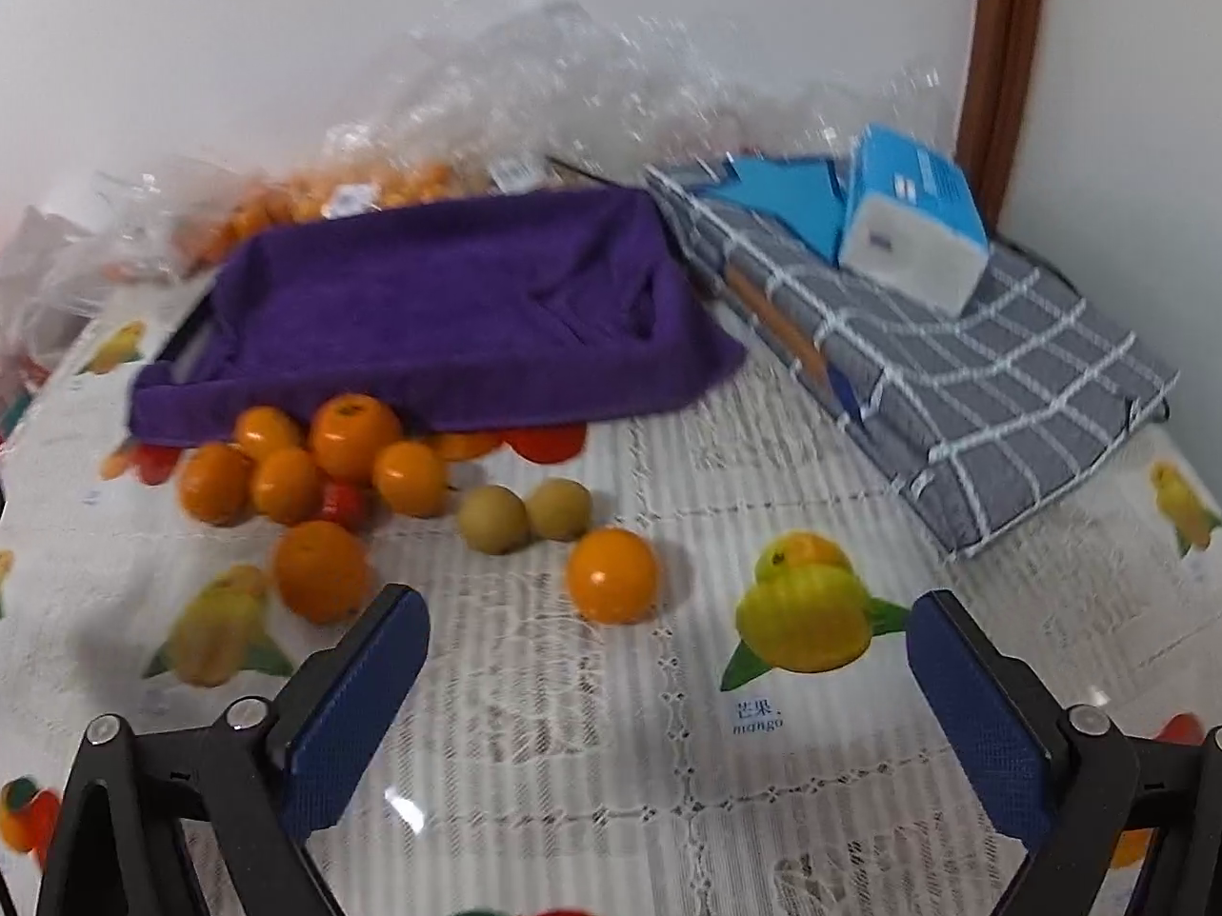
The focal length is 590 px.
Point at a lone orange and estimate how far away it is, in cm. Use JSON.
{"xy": [611, 572], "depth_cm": 19.5}
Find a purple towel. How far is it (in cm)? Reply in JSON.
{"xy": [458, 300], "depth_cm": 35.0}
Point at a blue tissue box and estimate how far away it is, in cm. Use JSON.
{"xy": [909, 226], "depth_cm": 31.0}
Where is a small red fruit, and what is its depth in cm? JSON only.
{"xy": [343, 502], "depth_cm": 22.0}
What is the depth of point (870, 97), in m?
0.52
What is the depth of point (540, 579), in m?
0.22
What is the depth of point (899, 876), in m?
0.14
